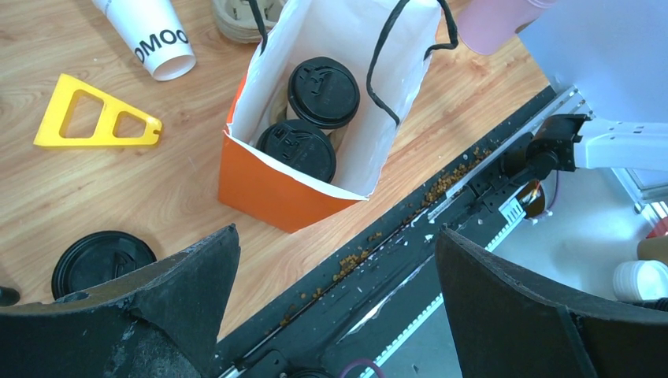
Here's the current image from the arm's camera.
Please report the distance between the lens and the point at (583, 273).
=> 25.5 in
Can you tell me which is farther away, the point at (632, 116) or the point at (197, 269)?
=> the point at (632, 116)
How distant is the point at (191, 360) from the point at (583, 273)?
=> 29.8 in
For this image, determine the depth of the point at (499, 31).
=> 24.8 in
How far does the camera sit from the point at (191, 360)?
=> 3.9 in
